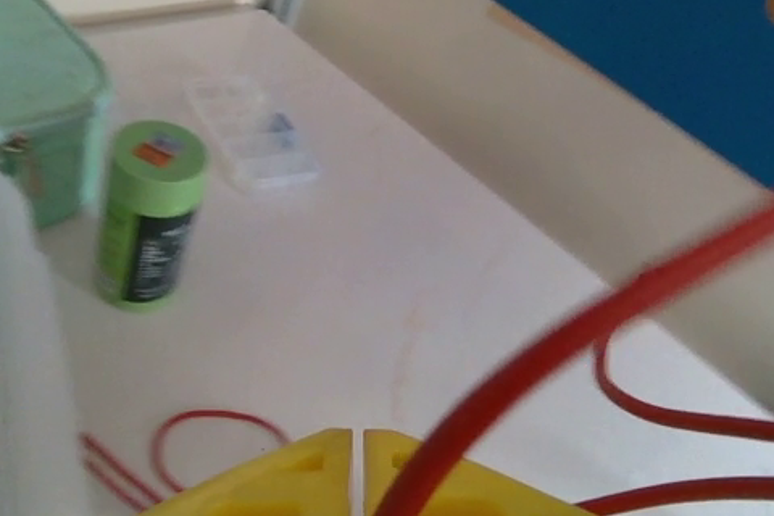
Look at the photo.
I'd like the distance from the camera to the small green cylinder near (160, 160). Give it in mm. 318 mm
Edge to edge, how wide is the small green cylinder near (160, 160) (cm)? 4.6 cm
